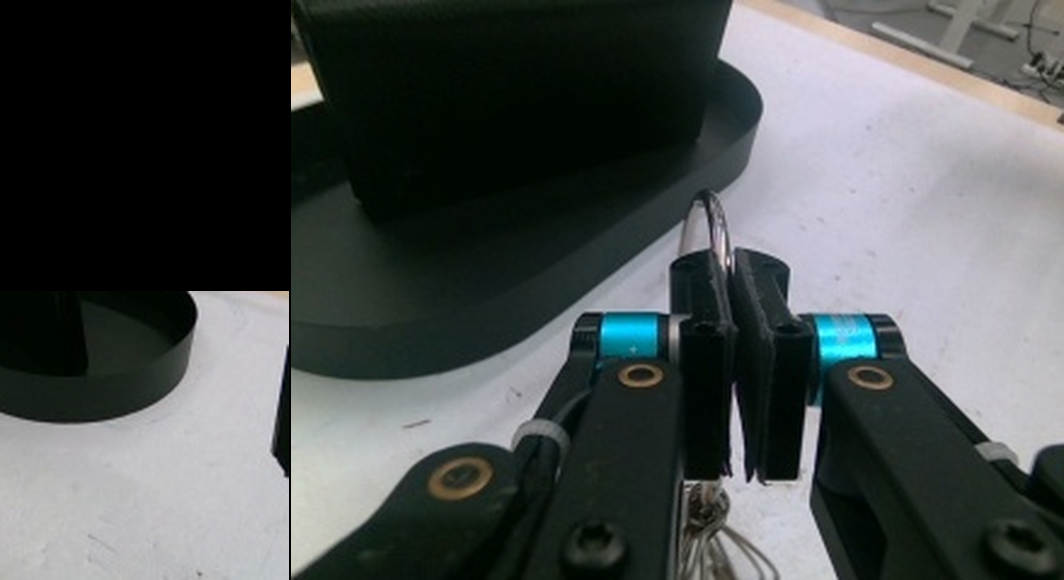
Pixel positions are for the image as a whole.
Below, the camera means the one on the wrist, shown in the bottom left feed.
The z-distance from the camera to the tray @ <94, 392> is 0.256 m.
In this photo, of the surface at <10, 382> and the surface at <244, 404>, the more distant one is the surface at <244, 404>.
Taking depth into account, the surface at <22, 492> and the tray @ <94, 392> are 0.062 m apart.
The depth of the surface at <137, 518> is 0.224 m.
